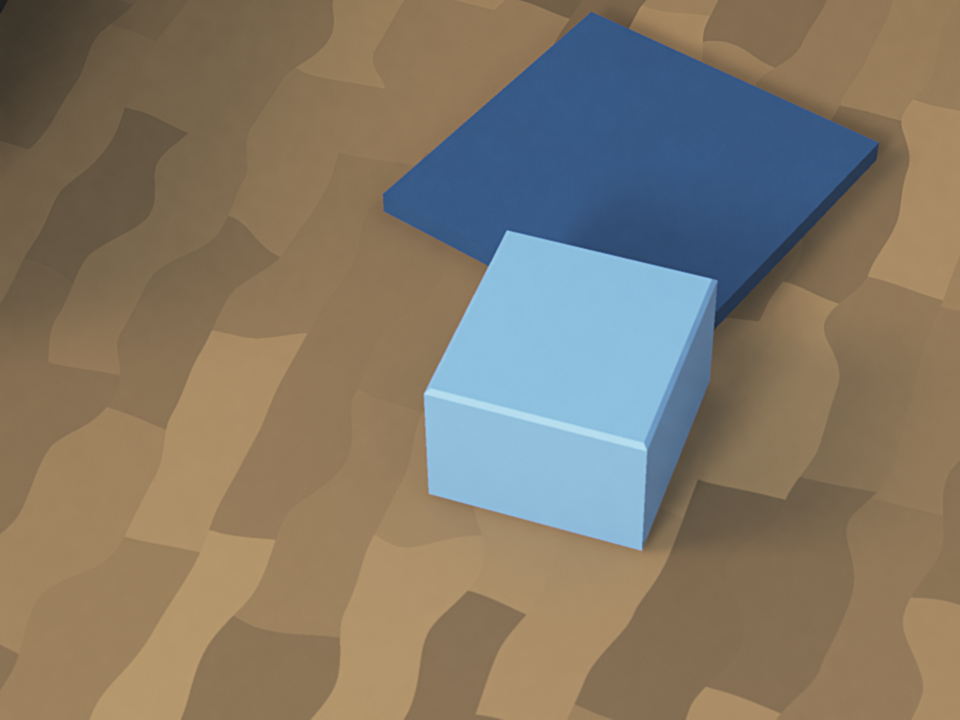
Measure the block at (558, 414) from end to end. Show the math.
Actual span ≈ 6.3 cm
Edge pixels: (531, 520), (602, 253)
Span in pixels = sqrt((602 - 531)^2 + (520 - 253)^2) = 276 px
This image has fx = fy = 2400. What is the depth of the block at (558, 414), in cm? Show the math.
Distance = focal length * actual span / span in pixels = 2400 * 6.3 / 276 = 54.8 cm
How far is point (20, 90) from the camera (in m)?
0.64
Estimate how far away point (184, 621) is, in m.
0.52
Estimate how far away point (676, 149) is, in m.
0.61
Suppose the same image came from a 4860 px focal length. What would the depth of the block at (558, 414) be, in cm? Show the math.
Distance = focal length * actual span / span in pixels = 4860 * 6.3 / 276 = 110.9 cm
